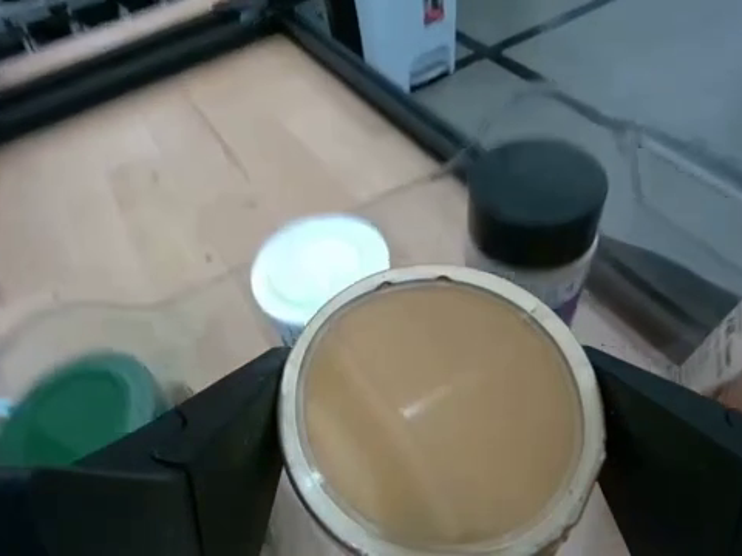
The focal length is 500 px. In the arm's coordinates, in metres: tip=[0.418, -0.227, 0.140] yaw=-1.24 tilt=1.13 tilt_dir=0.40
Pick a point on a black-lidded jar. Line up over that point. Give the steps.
Black-lidded jar: pixel (537, 196)
Where the gripper would land: (429, 365)
Offset right in the picture ≈ 0.037 m
Offset up in the picture ≈ 0.064 m
Picture right, in the arm's axes = (cos(yaw), sin(yaw)) = (cos(-1.24), sin(-1.24)) = (0.325, -0.946)
Picture up, in the arm's axes = (-sin(yaw), cos(yaw)) = (0.946, 0.325)
Move = offset right × picture right + offset up × picture up = 0.037 × (0.325, -0.946) + 0.064 × (0.946, 0.325) = (0.073, -0.014) m
Goal = tip + move = (0.418, -0.227) + (0.073, -0.014) = (0.491, -0.241) m
Length of the move = √(0.073² + (-0.014)²) = 0.074 m
Already lined up (within 0.02 m)? 0.074 ≥ 0.02, so no
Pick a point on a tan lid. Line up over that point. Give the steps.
Tan lid: pixel (436, 397)
Where the gripper would land: (429, 365)
Offset right in the picture ≈ 0.001 m
Offset up in the picture ≈ -0.014 m
Picture right, in the arm's axes = (cos(yaw), sin(yaw)) = (cos(-1.24), sin(-1.24)) = (0.325, -0.946)
Picture up, in the arm's axes = (-sin(yaw), cos(yaw)) = (0.946, 0.325)
Move = offset right × picture right + offset up × picture up = 0.001 × (0.325, -0.946) + (-0.014) × (0.946, 0.325) = (-0.013, -0.005) m
Goal = tip + move = (0.418, -0.227) + (-0.013, -0.005) = (0.405, -0.232) m
Length of the move = √((-0.013)² + (-0.005)²) = 0.014 m
Already lined up (within 0.02 m)? 0.014 < 0.02, so yes
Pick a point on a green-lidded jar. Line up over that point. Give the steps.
Green-lidded jar: pixel (79, 410)
Where the gripper would land: (429, 365)
Offset right in the picture ≈ -0.098 m
Offset up in the picture ≈ 0.006 m (as if seen from straight overhead; perspective puts the point's pixel below the landing spot)
Picture right, in the arm's axes = (cos(yaw), sin(yaw)) = (cos(-1.24), sin(-1.24)) = (0.325, -0.946)
Picture up, in the arm's axes = (-sin(yaw), cos(yaw)) = (0.946, 0.325)
Move = offset right × picture right + offset up × picture up = -0.098 × (0.325, -0.946) + 0.006 × (0.946, 0.325) = (-0.026, 0.095) m
Goal = tip + move = (0.418, -0.227) + (-0.026, 0.095) = (0.392, -0.132) m
Length of the move = √((-0.026)² + 0.095²) = 0.098 m
Already lined up (within 0.02 m)? 0.098 ≥ 0.02, so no
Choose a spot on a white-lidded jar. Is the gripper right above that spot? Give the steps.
White-lidded jar: pixel (320, 257)
Where the gripper would land: (429, 365)
Offset right in the picture ≈ -0.033 m
Offset up in the picture ≈ 0.052 m
Picture right, in the arm's axes = (cos(yaw), sin(yaw)) = (cos(-1.24), sin(-1.24)) = (0.325, -0.946)
Picture up, in the arm's axes = (-sin(yaw), cos(yaw)) = (0.946, 0.325)
Move = offset right × picture right + offset up × picture up = -0.033 × (0.325, -0.946) + 0.052 × (0.946, 0.325) = (0.038, 0.048) m
Goal = tip + move = (0.418, -0.227) + (0.038, 0.048) = (0.456, -0.179) m
Length of the move = √(0.038² + 0.048²) = 0.061 m
Lined up (within 0.02 m)? 0.061 ≥ 0.02, so no
